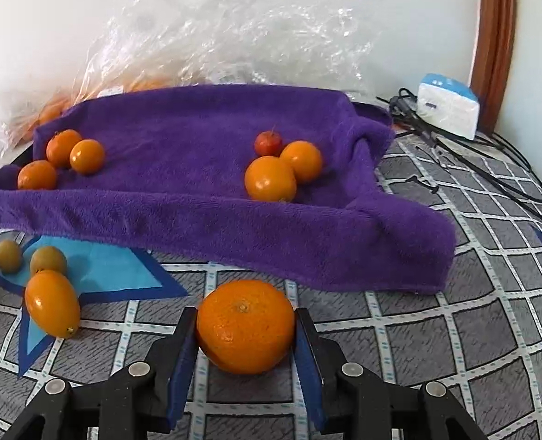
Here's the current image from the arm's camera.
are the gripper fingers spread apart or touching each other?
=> spread apart
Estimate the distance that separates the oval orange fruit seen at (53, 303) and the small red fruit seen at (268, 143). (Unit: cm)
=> 18.6 cm
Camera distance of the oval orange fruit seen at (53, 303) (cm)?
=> 11.0 cm
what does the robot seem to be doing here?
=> picking up an orange fruit
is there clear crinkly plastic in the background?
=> yes, behind the purple cloth
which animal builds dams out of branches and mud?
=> the beaver
